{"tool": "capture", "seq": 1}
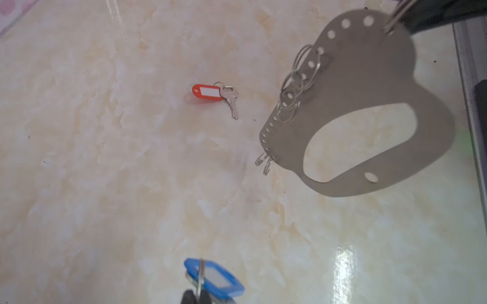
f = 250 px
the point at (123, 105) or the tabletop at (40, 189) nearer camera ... the tabletop at (40, 189)
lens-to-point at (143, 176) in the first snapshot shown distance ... 11.1 inches
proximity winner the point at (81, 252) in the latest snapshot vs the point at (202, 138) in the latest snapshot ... the point at (81, 252) in the latest snapshot
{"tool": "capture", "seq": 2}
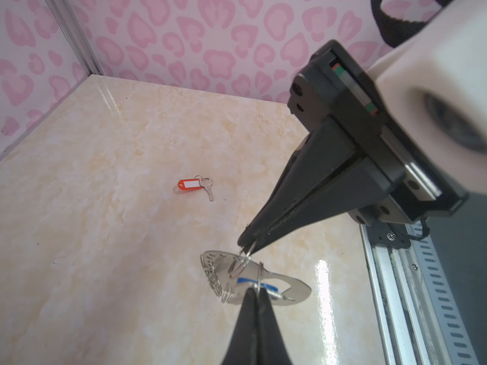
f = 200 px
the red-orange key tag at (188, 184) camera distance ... 15.7 inches
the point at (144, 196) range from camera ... 15.5 inches
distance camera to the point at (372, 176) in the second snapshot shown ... 3.7 inches
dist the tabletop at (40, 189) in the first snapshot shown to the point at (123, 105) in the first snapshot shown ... 5.7 inches
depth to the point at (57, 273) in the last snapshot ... 12.5 inches
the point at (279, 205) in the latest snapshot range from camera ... 4.2 inches
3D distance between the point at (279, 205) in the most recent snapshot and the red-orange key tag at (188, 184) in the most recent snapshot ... 12.4 inches
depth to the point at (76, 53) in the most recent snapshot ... 22.9 inches
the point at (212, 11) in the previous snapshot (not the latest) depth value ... 17.6 inches
